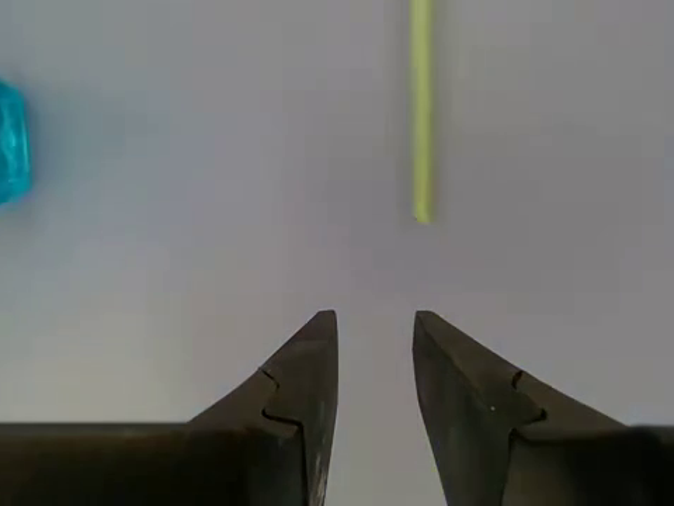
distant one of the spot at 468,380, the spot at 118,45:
the spot at 118,45
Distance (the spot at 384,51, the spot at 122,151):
0.11 meters
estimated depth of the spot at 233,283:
0.18 meters
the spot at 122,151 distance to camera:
0.17 meters
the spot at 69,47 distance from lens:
0.17 meters
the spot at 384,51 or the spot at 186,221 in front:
the spot at 384,51
